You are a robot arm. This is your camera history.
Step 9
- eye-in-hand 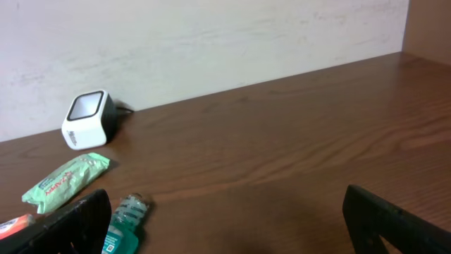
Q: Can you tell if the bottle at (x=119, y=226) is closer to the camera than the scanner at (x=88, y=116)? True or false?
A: True
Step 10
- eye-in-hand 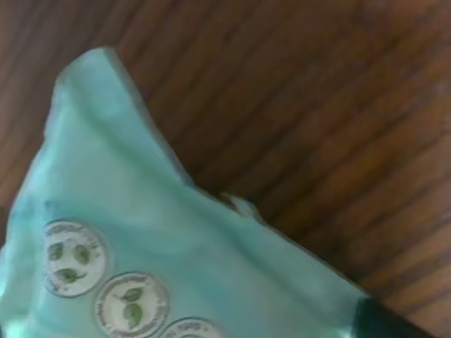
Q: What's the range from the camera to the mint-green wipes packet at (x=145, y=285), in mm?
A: 89 mm
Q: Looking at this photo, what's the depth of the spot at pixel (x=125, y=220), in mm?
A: 91 mm
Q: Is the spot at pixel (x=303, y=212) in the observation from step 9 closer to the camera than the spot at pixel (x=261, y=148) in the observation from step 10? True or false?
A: False
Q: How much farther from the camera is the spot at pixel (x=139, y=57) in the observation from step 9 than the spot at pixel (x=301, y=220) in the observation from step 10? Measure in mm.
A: 436 mm
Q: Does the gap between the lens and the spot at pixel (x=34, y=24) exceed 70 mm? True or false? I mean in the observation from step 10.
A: True
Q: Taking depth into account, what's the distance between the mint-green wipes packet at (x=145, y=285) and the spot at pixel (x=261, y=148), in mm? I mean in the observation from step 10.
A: 38 mm
